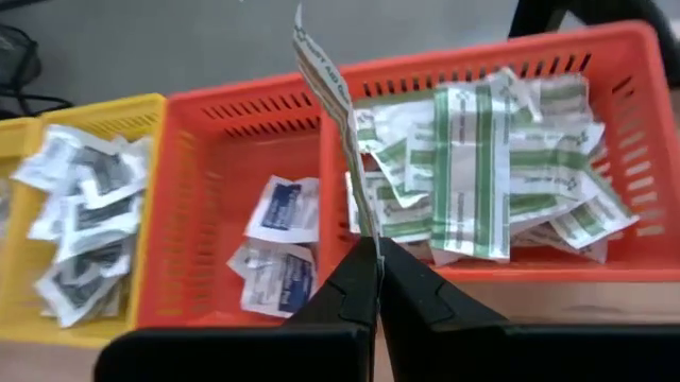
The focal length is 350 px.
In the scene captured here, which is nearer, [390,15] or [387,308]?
[387,308]

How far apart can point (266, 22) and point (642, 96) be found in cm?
138.0

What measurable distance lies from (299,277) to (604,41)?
0.198 metres

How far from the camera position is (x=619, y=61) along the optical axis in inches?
6.29

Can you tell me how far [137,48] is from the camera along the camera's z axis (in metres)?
1.462

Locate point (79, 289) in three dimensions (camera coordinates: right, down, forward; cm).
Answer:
(-17.7, 6.5, 22.9)

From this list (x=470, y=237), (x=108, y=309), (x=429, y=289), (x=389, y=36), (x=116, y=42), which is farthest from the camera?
(x=116, y=42)

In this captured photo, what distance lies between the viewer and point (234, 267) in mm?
230

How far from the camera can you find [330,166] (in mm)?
175

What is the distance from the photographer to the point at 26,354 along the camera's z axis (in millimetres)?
276

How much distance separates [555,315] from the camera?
7.32 inches

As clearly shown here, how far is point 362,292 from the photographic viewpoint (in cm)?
7.0

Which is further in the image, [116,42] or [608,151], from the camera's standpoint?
[116,42]

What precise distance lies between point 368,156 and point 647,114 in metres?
0.124

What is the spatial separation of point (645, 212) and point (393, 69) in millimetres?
132

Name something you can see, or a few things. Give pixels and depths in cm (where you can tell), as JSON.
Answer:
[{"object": "green-and-white strip packet", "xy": [335, 114]}, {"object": "orange trays", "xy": [255, 159], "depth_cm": 25.1}]

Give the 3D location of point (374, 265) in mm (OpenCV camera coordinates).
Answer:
(8, 18, 84)

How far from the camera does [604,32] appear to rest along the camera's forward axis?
15.3cm
